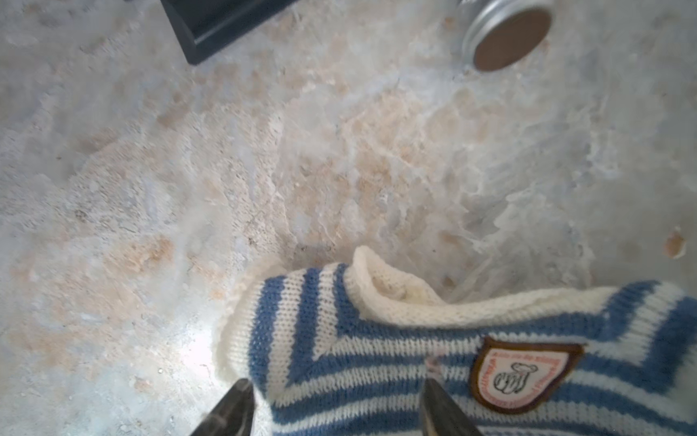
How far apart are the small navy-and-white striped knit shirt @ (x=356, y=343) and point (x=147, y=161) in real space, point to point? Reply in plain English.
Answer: My estimate is 12.5 centimetres.
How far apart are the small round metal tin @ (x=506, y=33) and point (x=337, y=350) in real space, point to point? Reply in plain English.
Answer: My estimate is 12.1 centimetres.
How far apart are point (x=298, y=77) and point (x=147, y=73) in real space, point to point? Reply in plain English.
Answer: My estimate is 7.3 centimetres.
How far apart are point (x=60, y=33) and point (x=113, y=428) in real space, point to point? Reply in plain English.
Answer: My estimate is 18.6 centimetres.
